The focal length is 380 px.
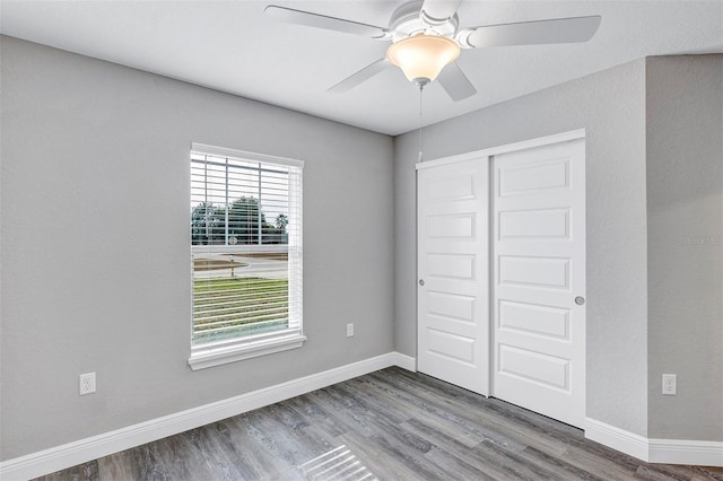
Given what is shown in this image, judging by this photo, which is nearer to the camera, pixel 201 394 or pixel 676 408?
pixel 676 408

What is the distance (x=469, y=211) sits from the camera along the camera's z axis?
327cm

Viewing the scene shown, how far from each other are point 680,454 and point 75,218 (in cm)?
383

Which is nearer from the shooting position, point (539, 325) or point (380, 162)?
point (539, 325)

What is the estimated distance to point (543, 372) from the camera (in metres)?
2.79

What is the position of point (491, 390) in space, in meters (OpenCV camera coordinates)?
(1.08, 1.24, 3.12)

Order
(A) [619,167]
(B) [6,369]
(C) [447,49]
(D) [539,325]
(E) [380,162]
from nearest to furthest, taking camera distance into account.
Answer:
(C) [447,49], (B) [6,369], (A) [619,167], (D) [539,325], (E) [380,162]

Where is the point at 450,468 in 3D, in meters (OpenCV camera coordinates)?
(0.52, 1.34, 2.20)

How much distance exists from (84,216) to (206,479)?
1.67 m

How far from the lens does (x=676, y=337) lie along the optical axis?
7.40 feet

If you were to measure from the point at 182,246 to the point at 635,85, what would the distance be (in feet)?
10.2

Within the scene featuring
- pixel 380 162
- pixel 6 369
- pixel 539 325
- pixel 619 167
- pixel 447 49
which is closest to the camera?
pixel 447 49

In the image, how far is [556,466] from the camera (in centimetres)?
220

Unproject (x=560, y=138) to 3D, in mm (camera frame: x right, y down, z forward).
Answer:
(1407, -721, 2648)

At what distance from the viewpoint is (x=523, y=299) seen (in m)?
2.91

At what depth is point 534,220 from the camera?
9.27ft

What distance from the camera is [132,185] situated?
2395mm

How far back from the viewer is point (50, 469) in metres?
2.11

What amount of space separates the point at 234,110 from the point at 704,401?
11.9 feet

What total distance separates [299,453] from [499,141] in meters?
2.68

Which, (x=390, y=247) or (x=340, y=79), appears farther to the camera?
(x=390, y=247)

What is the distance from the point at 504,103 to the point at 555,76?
0.48m

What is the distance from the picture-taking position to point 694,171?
2254mm
